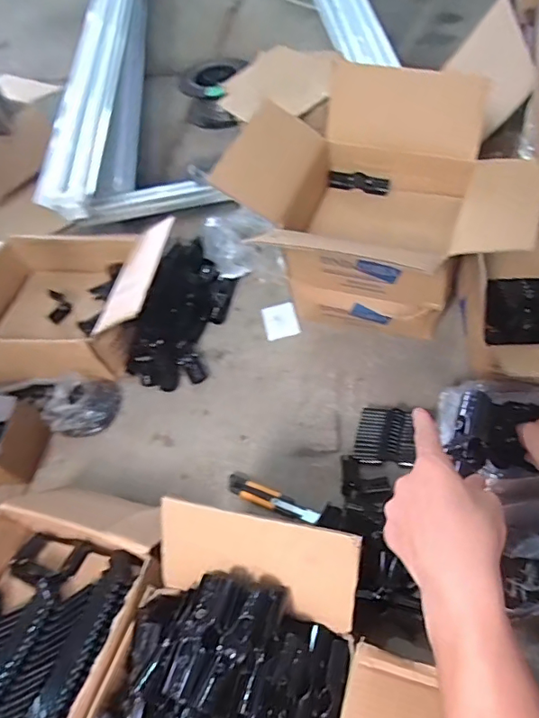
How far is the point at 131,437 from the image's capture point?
104.9cm

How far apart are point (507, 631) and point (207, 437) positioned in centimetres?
77.2

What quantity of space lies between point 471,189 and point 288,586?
32.43 inches

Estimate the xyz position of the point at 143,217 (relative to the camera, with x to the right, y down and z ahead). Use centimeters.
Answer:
(-27.2, -32.8, 131.9)

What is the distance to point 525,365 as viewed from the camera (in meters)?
0.712

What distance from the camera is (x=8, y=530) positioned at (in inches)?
34.34

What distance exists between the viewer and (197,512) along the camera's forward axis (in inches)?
25.96

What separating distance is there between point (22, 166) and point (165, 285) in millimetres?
733

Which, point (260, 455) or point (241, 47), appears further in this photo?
point (241, 47)

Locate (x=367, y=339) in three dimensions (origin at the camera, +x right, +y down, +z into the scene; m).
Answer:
(0.218, -0.037, 1.052)

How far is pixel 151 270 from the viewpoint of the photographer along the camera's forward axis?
1034 millimetres

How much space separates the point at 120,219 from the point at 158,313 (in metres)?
0.319

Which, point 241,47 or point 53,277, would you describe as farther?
point 241,47

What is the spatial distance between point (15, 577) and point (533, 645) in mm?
798

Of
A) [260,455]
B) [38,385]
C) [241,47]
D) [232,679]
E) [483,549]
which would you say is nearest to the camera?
[483,549]

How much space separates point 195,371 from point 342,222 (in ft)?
1.395

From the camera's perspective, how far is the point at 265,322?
1.164m

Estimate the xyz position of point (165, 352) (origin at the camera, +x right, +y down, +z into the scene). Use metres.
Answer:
(-0.195, -0.006, 1.123)

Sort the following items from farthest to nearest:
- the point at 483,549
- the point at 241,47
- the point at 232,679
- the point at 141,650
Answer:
the point at 241,47 > the point at 141,650 > the point at 232,679 > the point at 483,549

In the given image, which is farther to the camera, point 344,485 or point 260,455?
point 260,455

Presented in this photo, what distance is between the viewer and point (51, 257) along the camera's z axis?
1268 mm

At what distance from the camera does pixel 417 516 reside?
34.0cm

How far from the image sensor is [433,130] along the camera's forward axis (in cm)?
108.9
